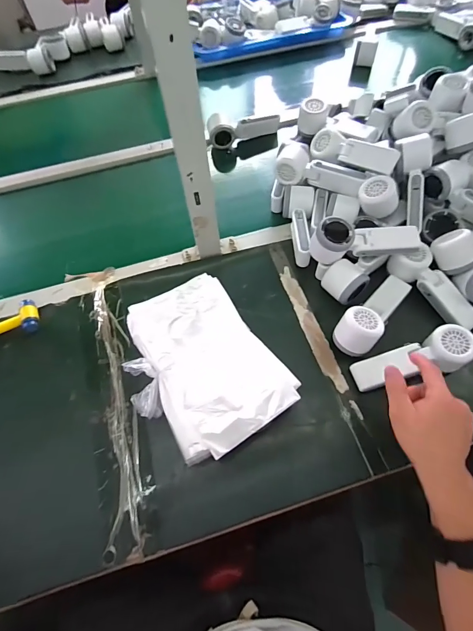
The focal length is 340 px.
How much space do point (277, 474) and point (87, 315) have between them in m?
0.391

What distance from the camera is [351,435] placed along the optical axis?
18.27 inches

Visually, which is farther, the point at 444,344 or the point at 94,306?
the point at 94,306

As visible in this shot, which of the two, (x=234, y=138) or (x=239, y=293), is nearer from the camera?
(x=239, y=293)

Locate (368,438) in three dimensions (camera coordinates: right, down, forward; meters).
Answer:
(0.180, 0.168, 0.464)

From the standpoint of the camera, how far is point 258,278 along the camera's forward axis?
1.925 ft

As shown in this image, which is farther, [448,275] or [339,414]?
[448,275]

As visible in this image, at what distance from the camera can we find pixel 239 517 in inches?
16.75

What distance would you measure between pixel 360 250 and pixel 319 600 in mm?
560

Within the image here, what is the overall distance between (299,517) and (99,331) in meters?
0.481

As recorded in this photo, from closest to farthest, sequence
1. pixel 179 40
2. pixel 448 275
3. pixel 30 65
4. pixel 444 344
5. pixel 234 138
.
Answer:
pixel 179 40
pixel 444 344
pixel 448 275
pixel 234 138
pixel 30 65

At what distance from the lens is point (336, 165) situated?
62.4 cm

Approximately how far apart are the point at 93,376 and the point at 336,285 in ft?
1.320

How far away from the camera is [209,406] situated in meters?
0.438

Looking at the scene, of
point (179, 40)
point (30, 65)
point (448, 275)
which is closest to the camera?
point (179, 40)

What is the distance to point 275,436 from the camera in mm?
475

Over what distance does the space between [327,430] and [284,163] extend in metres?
0.450

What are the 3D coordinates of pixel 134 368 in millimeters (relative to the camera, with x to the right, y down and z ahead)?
(-137, 71, 453)

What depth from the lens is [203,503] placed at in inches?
17.06

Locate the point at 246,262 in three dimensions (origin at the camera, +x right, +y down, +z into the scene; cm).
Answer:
(1.7, -9.3, 60.1)

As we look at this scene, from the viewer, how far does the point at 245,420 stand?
433mm

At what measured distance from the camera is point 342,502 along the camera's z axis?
0.610m
